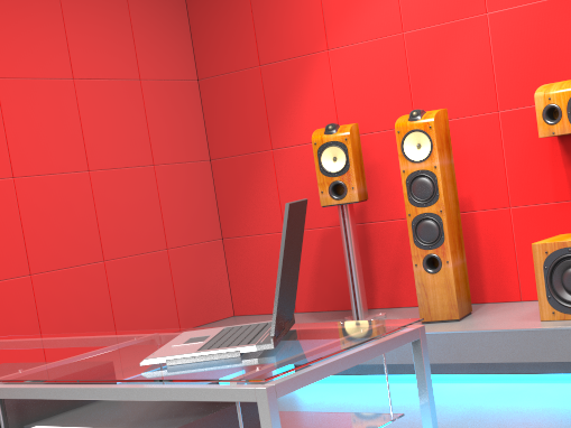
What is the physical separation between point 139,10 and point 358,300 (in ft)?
7.24

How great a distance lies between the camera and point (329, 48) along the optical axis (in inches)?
226

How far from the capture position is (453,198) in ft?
16.1

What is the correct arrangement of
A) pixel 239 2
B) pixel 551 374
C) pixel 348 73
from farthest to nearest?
pixel 239 2
pixel 348 73
pixel 551 374

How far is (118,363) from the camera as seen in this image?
82.4 inches

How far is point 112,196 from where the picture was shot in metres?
5.68

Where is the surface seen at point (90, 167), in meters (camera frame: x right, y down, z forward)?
(-1.06, -0.25, 5.58)

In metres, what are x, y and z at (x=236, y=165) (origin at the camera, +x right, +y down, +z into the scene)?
(-0.30, -0.30, 6.24)

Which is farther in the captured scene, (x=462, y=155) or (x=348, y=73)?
(x=348, y=73)

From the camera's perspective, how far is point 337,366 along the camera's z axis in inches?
72.3

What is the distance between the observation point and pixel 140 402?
88.4 inches

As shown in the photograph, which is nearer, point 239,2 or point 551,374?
point 551,374

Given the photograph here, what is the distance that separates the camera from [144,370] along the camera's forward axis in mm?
1956

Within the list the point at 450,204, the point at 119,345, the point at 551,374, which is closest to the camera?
the point at 119,345

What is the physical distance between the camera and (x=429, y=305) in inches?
191

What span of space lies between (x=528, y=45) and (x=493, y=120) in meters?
0.42

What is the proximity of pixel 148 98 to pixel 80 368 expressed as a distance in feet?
13.2

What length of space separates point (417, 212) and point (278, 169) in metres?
1.40

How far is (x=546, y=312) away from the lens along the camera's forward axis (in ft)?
14.5

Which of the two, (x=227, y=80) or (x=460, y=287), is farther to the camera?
(x=227, y=80)

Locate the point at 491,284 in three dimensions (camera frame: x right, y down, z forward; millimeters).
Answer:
(1104, 373, 5255)

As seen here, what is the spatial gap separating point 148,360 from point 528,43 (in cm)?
357

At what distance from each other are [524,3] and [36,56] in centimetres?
252
